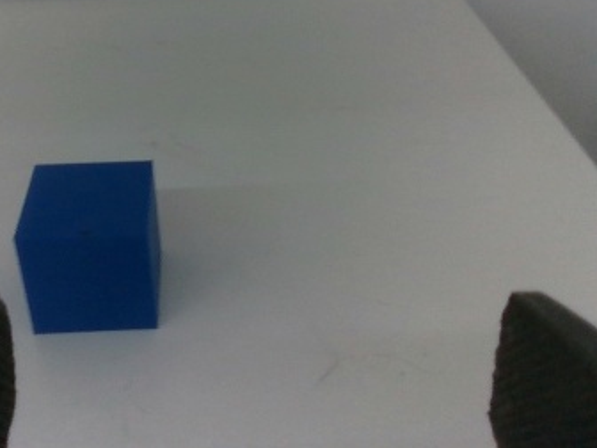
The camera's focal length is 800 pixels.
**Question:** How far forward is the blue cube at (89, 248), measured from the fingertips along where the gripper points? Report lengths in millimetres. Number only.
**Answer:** 164

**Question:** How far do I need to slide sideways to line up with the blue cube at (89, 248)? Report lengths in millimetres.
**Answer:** 52 to the left

